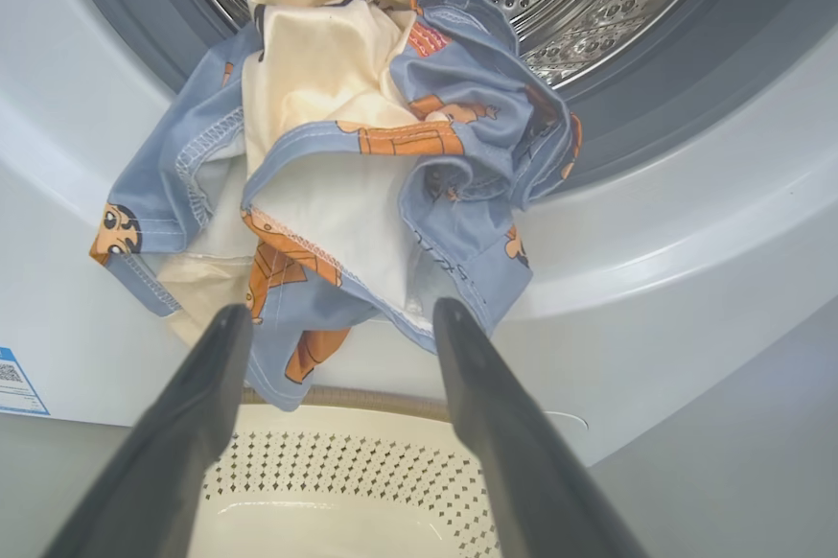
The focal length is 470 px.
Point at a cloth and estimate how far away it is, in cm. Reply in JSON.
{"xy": [361, 133], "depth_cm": 16.8}
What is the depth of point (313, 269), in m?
0.20
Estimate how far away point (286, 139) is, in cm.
17.2
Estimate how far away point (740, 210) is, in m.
0.24
